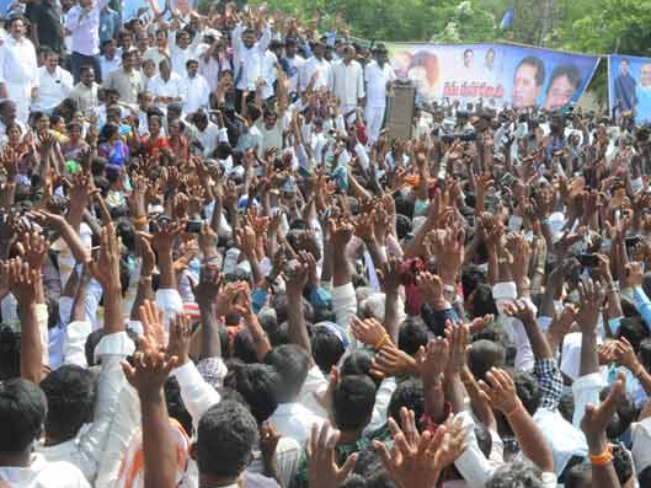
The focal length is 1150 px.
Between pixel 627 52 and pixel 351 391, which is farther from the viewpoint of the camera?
pixel 627 52

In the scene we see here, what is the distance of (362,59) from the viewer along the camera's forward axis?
17.0 meters

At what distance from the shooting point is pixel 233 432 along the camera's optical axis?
9.88 ft

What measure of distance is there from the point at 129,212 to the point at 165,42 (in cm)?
757

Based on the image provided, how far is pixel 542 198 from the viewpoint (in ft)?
26.3

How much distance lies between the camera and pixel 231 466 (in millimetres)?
3053

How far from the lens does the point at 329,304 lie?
5.97m

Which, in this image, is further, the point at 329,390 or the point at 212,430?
the point at 329,390

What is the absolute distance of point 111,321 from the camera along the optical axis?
3.93 meters

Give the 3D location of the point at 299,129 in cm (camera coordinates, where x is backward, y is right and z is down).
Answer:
(-1348, -31, -135)

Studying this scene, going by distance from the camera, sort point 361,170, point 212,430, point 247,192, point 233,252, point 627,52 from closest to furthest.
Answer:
point 212,430
point 233,252
point 247,192
point 361,170
point 627,52

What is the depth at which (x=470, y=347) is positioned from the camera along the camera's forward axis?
4538 mm

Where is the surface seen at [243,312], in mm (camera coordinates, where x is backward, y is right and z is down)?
(-4878, -352, 294)

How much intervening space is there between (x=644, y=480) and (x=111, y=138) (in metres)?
8.11

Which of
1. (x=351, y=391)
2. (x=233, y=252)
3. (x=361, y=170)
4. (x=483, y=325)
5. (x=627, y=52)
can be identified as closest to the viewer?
(x=351, y=391)

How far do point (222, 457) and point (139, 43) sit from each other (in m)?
11.9

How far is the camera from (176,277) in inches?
223

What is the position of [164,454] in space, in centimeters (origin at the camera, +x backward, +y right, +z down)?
(-289, -41, 53)

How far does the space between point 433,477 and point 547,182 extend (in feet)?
27.1

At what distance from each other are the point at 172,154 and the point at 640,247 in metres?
4.67

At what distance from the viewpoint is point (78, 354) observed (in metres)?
4.72

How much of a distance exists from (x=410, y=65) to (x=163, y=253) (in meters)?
22.0

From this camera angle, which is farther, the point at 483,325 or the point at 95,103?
the point at 95,103
